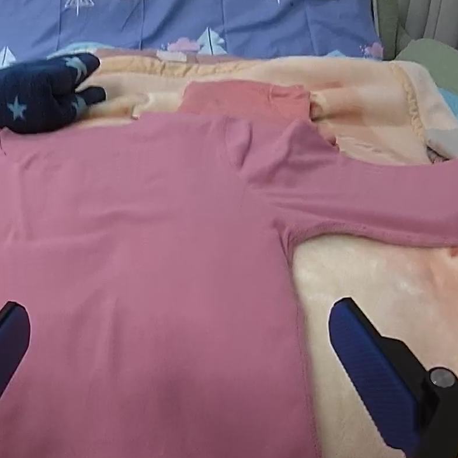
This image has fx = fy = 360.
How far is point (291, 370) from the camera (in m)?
0.175
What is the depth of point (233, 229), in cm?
26.2
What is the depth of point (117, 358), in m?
0.189
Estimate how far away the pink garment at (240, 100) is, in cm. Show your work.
Actual size: about 19.7 cm
Endpoints: (183, 95), (309, 108)
Size in the image = sqrt((309 - 183)^2 + (108 - 95)^2) = 127 px
Depth = focal length * actual size / size in the image = 360 * 19.7 / 127 = 55.8 cm
